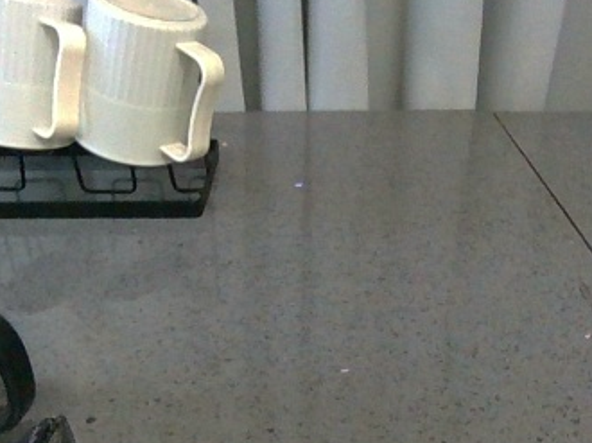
[request] Is it more than 1000 mm from the camera to the spot at pixel x=293, y=26?
[reply] no
[request] Distance of the spot at pixel x=298, y=305 from the lens?
[reply] 414 mm
[request] Looking at this photo, what's the depth of the spot at pixel x=237, y=210?
[reply] 528 mm
[request] How far would I have to move to get from the spot at pixel x=237, y=210 to the spot at pixel x=298, y=305 in a straight line?
[reply] 135 mm
[request] How far from the camera would you say the spot at pixel x=117, y=271 is?
[reply] 448 mm
